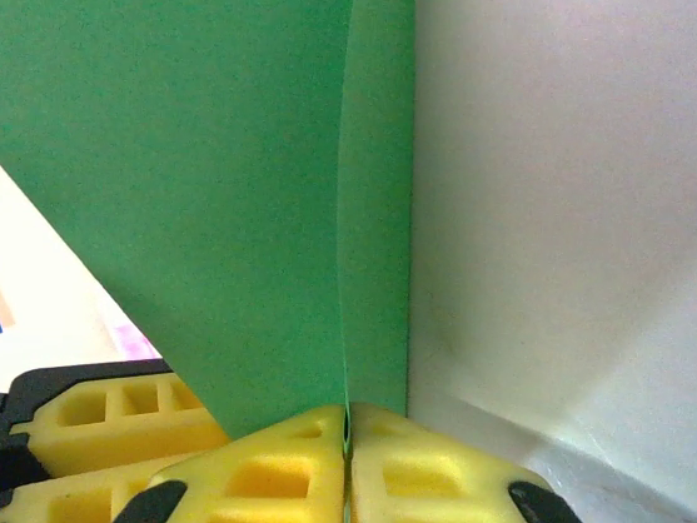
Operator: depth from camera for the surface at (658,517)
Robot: Estimated at 7.5 centimetres.
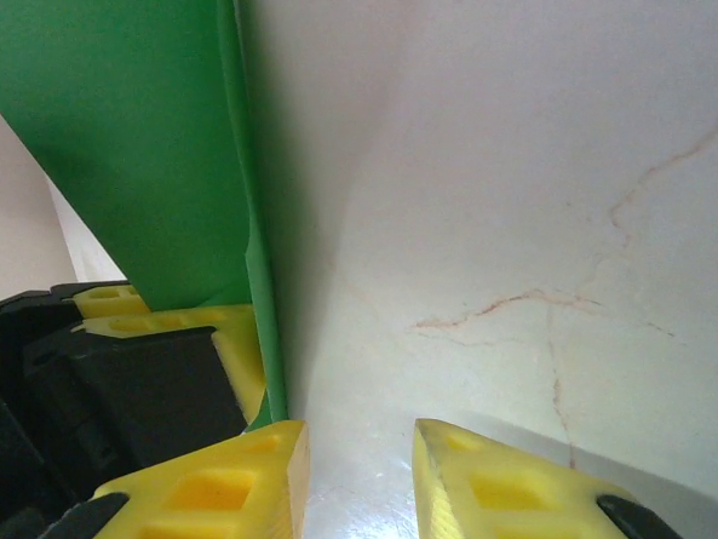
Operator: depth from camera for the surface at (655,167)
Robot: Estimated at 6.8 centimetres.
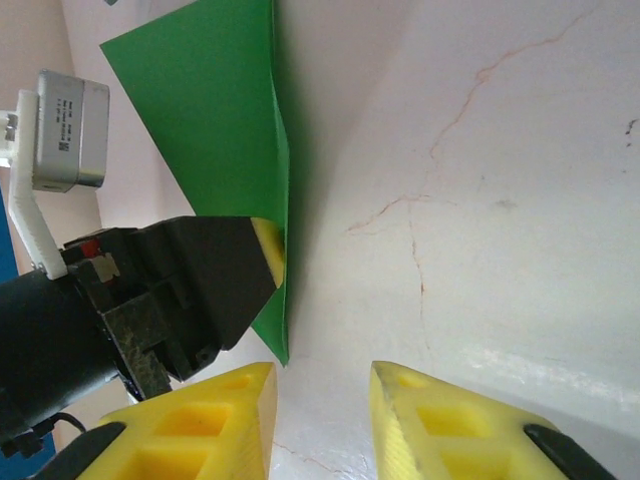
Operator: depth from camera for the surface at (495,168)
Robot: Estimated at 12.1 centimetres.
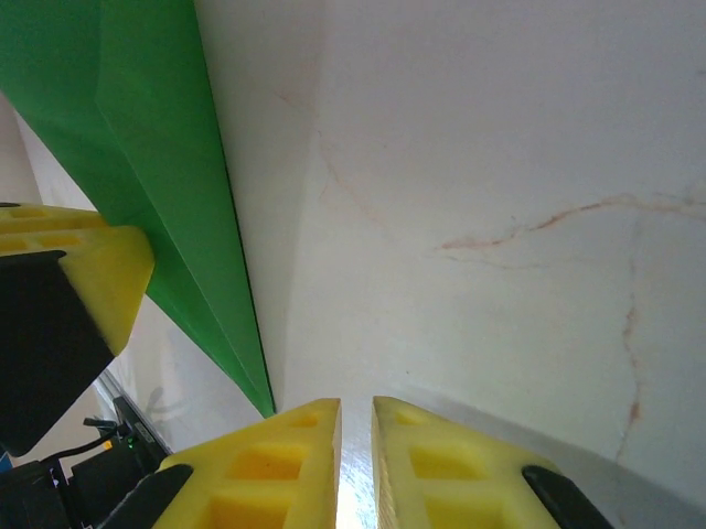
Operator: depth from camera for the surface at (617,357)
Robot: Estimated at 7.1 centimetres.
